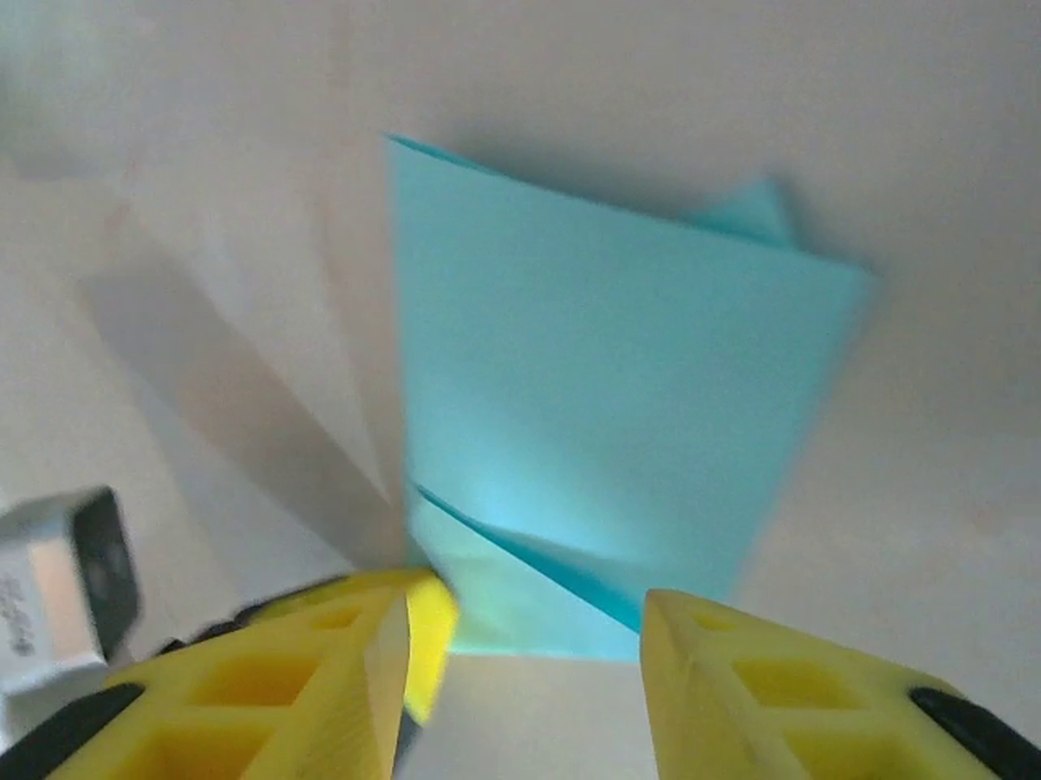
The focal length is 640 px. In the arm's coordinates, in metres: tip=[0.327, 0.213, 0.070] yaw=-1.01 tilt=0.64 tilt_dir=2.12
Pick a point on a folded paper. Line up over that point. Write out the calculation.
Folded paper: pixel (620, 376)
Where the gripper would land: (690, 452)
Offset right in the image ≈ -0.017 m
Offset up in the image ≈ 0.013 m
Image right, in the arm's axes = (cos(yaw), sin(yaw)) = (cos(-1.01), sin(-1.01)) = (0.532, -0.847)
Image up, in the arm's axes = (-sin(yaw), cos(yaw)) = (0.847, 0.532)
Move = offset right × image right + offset up × image up = -0.017 × (0.532, -0.847) + 0.013 × (0.847, 0.532) = (0.002, 0.021) m
New position = tip + move = (0.327, 0.213) + (0.002, 0.021) = (0.329, 0.234) m
Distance to move = √(0.002² + 0.021²) = 0.021 m
Lined up to begin with (within 0.02 m)? 0.021 ≥ 0.02, so no
